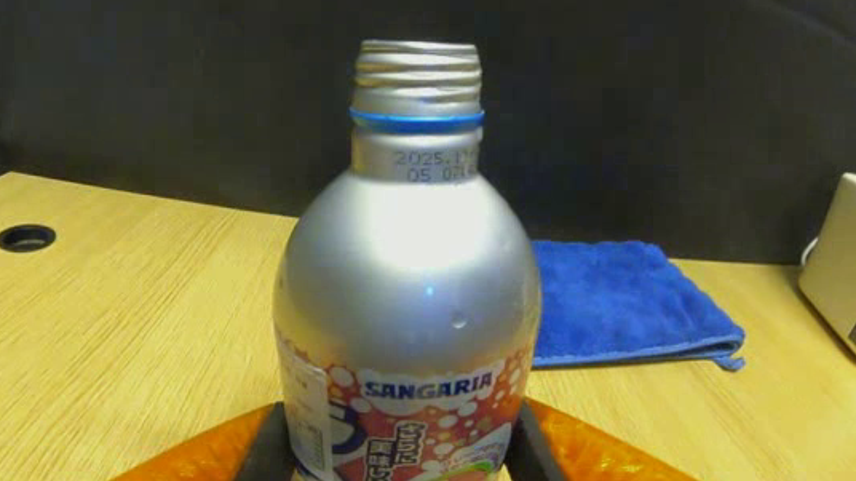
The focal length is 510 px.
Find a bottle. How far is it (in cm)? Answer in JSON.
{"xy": [408, 275], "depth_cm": 9.1}
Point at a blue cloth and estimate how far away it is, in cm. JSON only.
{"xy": [628, 310], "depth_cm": 34.5}
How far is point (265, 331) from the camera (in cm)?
31.2
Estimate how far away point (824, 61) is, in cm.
35.3
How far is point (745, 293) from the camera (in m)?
0.43
